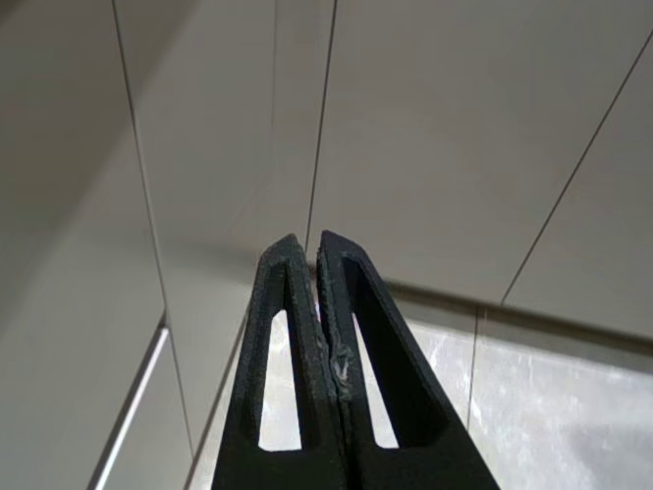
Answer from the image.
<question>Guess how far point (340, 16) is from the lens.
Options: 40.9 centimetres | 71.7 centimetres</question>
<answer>71.7 centimetres</answer>
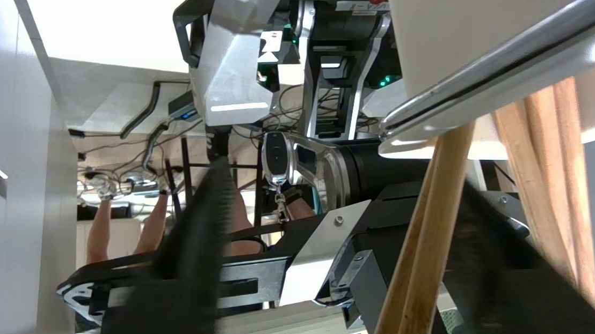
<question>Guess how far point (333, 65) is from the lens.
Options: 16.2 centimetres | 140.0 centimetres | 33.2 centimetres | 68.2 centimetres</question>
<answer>68.2 centimetres</answer>
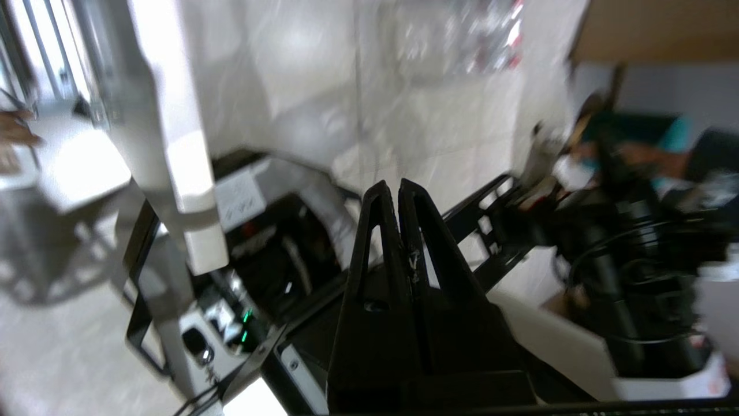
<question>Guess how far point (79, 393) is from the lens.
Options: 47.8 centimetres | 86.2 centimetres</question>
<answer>86.2 centimetres</answer>
